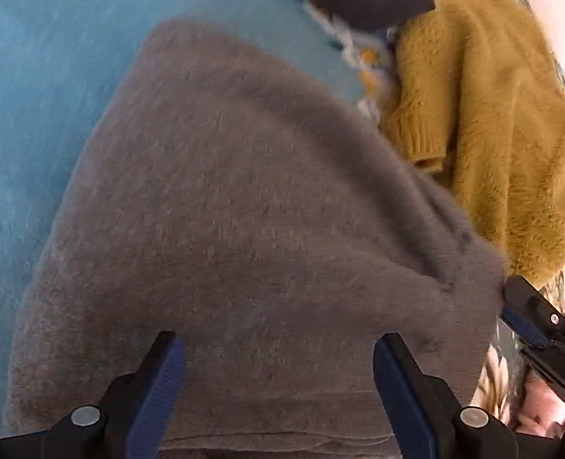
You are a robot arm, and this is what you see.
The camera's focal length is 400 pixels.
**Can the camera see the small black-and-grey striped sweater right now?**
No.

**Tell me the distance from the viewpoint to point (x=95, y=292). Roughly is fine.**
Point (x=95, y=292) is at a depth of 12 cm.

